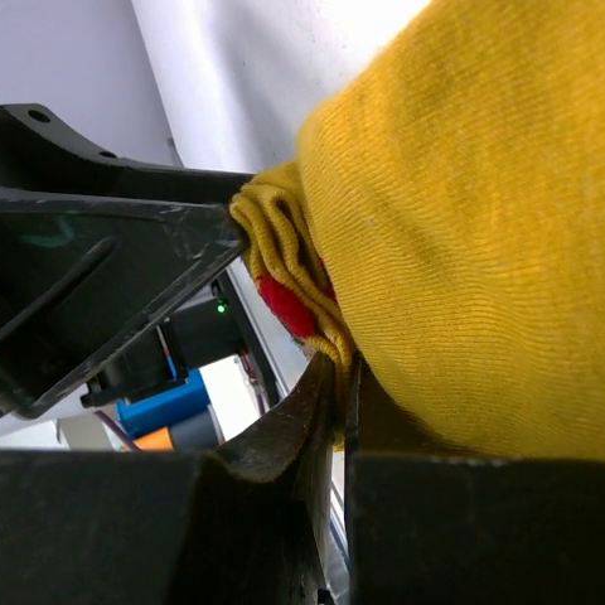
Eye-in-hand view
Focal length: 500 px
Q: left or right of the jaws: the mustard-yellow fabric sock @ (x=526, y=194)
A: In the photo, the mustard-yellow fabric sock @ (x=526, y=194) is found to the right of the gripper.
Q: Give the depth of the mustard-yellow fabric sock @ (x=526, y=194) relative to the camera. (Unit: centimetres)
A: Looking through the camera, the mustard-yellow fabric sock @ (x=526, y=194) is about 6.2 cm away.
